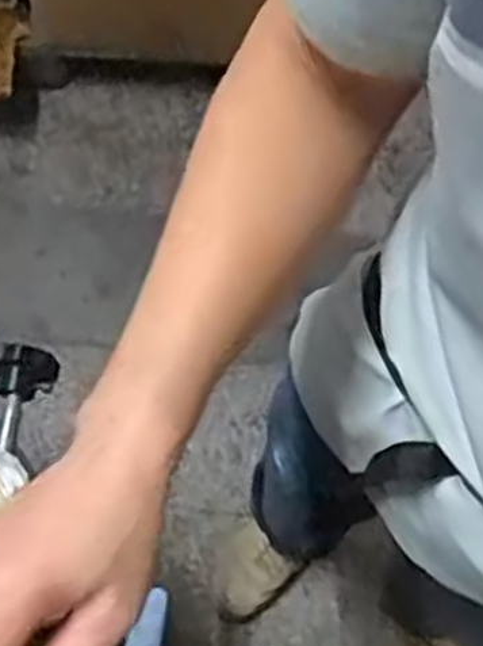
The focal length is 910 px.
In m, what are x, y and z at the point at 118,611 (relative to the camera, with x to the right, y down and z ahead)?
(-0.050, 0.118, 0.358)

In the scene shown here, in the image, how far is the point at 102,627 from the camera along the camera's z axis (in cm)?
35.7

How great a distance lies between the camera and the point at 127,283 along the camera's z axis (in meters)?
1.650

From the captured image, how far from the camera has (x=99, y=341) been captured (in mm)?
1608

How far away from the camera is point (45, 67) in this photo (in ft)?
5.428

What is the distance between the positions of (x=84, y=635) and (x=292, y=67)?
26.5cm

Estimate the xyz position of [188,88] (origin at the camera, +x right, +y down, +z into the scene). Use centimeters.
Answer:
(-10.3, -44.2, 178.4)

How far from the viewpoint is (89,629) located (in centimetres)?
35.5

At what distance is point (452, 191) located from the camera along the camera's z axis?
37.7cm

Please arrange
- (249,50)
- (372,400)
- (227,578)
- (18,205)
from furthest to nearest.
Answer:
(18,205)
(227,578)
(372,400)
(249,50)

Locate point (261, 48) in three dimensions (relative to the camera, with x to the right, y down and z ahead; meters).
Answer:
(0.008, -0.126, 0.438)

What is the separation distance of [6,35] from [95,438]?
1.368 metres

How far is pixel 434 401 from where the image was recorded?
469 millimetres

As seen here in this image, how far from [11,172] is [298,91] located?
4.509 ft

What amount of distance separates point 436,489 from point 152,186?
1.254 m

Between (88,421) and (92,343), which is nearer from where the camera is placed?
(88,421)

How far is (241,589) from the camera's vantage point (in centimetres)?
136.0

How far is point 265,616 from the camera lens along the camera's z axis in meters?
1.368

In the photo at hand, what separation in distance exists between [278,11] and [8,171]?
1358mm

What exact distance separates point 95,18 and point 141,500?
145.6 centimetres

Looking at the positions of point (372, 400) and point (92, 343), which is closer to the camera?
point (372, 400)

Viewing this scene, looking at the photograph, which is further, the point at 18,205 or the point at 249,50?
the point at 18,205

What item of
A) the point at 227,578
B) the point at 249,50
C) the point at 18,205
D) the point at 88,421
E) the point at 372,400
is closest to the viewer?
the point at 88,421
